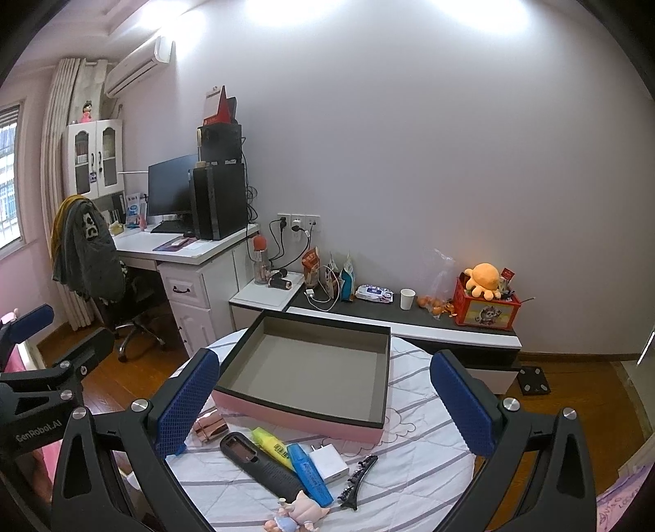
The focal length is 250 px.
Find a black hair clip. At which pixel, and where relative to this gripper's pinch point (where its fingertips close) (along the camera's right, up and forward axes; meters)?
(358, 477), offset (0.047, -0.228, 0.131)

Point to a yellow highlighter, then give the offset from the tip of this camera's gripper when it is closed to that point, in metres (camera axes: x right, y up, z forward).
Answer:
(272, 446), offset (-0.073, -0.203, 0.173)

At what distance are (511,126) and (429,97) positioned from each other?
0.449m

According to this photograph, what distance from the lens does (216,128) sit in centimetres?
97.1

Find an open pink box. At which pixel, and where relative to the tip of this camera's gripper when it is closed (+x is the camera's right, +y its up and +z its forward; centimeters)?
(311, 368), offset (-2.3, -13.4, 33.7)

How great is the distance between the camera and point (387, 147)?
1062mm

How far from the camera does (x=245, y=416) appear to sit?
0.361 metres

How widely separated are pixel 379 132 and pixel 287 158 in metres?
0.496

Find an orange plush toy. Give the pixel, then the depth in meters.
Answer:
(483, 282), 0.994 meters

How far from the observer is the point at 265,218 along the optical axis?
1405 mm

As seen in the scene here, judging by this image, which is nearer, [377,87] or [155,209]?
[377,87]

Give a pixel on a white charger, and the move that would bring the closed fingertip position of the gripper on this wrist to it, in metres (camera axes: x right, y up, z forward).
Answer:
(330, 463), offset (0.009, -0.210, 0.147)

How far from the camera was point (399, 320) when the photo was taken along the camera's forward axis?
1.131 metres

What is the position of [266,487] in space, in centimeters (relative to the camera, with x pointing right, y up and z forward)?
(-7.6, -27.8, 24.8)

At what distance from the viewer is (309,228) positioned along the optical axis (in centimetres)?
134.5

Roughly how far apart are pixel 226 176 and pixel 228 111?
34.8cm

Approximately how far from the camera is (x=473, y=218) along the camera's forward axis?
42.05 inches

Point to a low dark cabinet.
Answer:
(409, 319)

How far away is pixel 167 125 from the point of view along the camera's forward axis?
1.290m

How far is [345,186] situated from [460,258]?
694 millimetres

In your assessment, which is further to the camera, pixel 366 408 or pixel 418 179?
pixel 418 179

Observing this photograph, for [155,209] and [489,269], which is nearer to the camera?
[489,269]

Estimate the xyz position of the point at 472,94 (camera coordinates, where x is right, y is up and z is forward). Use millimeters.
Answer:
(726, 901, 809)
